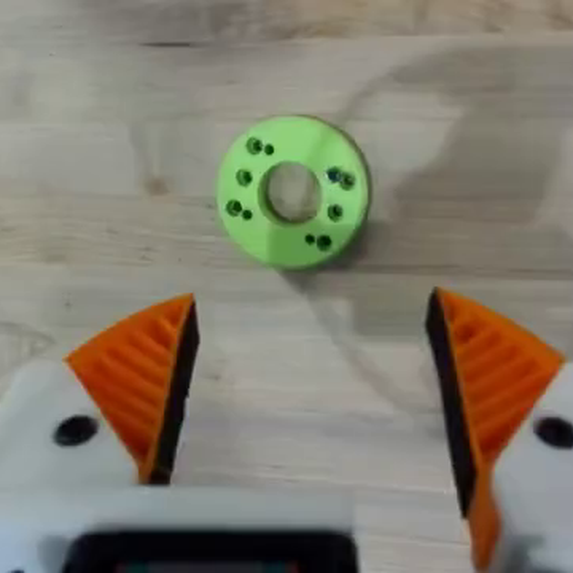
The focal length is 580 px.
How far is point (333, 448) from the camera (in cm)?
39.2
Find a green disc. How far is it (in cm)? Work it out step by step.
Location: (285, 140)
Edges: (292, 116), (292, 268)
Apparent size = 268 - 116 = 152 px
Real size ≈ 8.7 cm
Depth = focal length × real size / apparent size = 580 × 8.7 / 152 = 33.2 cm
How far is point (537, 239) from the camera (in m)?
0.342
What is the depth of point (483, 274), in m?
0.351
